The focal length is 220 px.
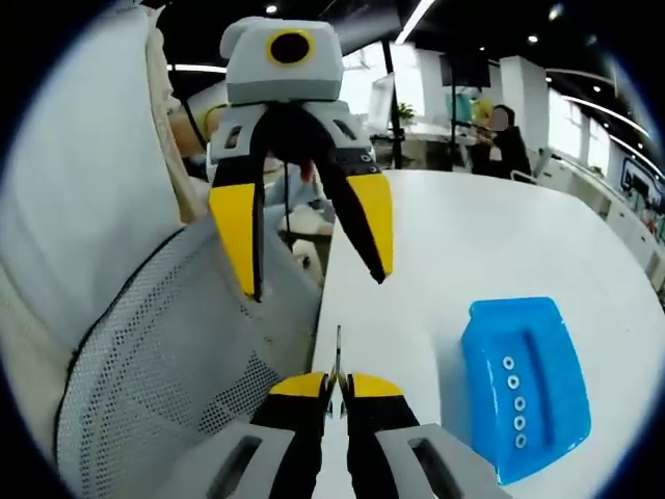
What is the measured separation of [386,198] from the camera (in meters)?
0.094

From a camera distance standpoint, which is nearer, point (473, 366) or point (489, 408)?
point (489, 408)

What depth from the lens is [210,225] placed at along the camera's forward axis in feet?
0.604

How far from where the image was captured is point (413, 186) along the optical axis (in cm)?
53.8

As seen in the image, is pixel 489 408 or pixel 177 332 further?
pixel 177 332

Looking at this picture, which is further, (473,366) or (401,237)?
(401,237)

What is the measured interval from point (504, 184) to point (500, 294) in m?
0.570

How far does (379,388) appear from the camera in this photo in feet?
0.274

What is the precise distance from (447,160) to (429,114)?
1.890 m

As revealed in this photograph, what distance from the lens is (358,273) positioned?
0.996 ft

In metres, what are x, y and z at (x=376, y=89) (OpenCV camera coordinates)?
(0.177, -0.757, 0.710)

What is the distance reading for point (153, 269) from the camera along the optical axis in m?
0.133

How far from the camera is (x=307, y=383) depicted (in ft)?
0.282

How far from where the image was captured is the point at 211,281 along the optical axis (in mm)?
183

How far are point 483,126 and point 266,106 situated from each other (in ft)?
6.290

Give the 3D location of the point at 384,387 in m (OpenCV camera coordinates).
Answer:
(0.022, 0.053, 0.084)

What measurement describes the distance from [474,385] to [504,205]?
1.630 ft
